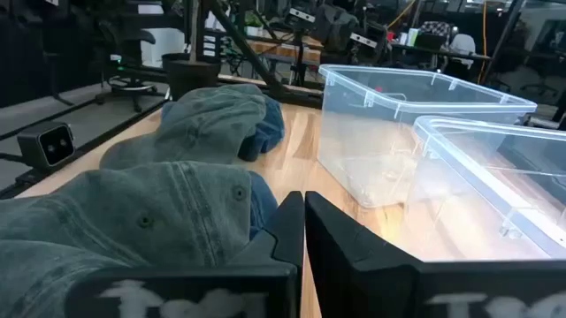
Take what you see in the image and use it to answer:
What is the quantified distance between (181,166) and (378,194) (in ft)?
0.869

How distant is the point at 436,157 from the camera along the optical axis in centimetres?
23.0

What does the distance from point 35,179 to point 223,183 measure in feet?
0.916

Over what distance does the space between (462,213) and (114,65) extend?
86.7 cm

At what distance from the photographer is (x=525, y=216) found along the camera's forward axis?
0.153 meters

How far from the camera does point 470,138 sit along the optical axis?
10.58 inches

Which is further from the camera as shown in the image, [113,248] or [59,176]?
[59,176]

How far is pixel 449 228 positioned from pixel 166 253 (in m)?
0.221

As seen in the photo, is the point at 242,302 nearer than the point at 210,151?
Yes

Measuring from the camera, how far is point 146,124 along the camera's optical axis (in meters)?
0.510

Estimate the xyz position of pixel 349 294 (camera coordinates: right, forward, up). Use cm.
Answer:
(1.4, 6.0, -2.9)

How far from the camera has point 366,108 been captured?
0.340 m

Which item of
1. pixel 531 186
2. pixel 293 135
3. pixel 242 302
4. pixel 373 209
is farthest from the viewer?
pixel 293 135

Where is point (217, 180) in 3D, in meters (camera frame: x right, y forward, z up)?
(-0.046, 0.205, -0.017)

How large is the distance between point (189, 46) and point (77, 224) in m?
0.553

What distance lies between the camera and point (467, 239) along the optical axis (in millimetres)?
218

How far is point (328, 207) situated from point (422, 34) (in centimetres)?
465.3

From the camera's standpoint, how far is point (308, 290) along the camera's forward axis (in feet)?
0.845

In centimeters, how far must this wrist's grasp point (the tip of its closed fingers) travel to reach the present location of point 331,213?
2.6

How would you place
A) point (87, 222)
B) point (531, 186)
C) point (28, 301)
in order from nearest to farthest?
point (28, 301) → point (87, 222) → point (531, 186)

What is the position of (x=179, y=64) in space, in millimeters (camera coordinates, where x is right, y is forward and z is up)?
(-198, 552, 180)

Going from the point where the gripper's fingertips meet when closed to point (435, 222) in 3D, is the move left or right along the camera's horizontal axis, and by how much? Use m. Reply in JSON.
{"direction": "right", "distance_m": 0.125}

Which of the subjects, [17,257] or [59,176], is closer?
[17,257]

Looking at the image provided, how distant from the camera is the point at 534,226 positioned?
0.150m

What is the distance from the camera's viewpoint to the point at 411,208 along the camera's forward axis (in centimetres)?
28.2

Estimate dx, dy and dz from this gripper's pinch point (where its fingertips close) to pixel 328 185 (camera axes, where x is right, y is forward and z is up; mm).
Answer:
(56, 301, -22)

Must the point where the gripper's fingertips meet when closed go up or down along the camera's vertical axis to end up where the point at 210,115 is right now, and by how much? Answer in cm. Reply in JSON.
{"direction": "up", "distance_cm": 6.6}
